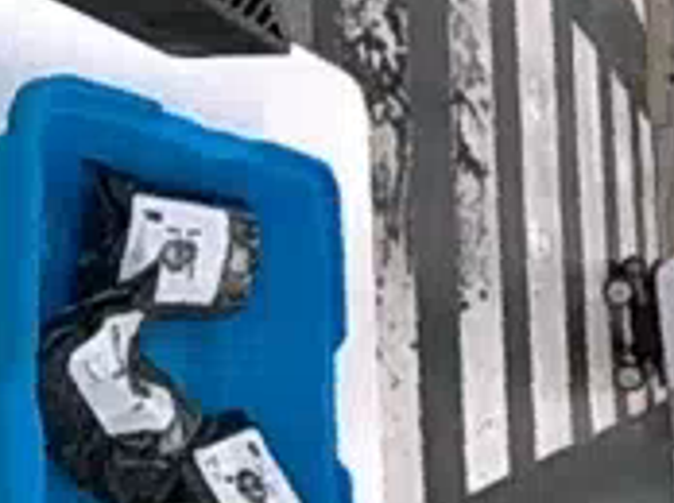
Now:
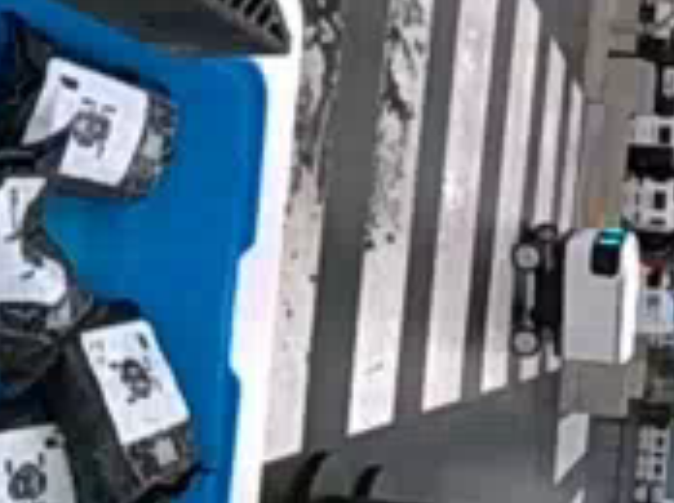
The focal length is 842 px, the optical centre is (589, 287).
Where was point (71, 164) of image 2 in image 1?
[166, 291]
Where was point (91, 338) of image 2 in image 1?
[204, 455]
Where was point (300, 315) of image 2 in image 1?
[406, 384]
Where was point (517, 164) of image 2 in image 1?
[595, 203]
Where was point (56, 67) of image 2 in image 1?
[139, 203]
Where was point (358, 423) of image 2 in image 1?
[477, 481]
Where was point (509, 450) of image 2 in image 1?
[629, 486]
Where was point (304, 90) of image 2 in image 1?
[379, 167]
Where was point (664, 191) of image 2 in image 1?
out of view
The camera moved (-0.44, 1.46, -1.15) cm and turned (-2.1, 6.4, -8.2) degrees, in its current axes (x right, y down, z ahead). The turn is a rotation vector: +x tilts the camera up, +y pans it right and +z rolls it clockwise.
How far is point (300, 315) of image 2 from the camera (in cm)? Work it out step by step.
Match in image 1: (406, 384)
Lens distortion: small
With the camera's turn undone = (406, 384) rotated by (2.1, -6.4, 8.2) degrees = (295, 321)
Disparity in y = 321 − 315 = 6 px, too small to triangulate
Depth ≈ 235.5 cm
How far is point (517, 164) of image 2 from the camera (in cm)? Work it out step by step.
Match in image 1: (595, 203)
Lens distortion: small
With the camera's turn undone = (595, 203) rotated by (2.1, -6.4, 8.2) degrees = (515, 166)
Disparity in x = 515 − 517 = -2 px, too small to triangulate
Depth ≈ 470.4 cm
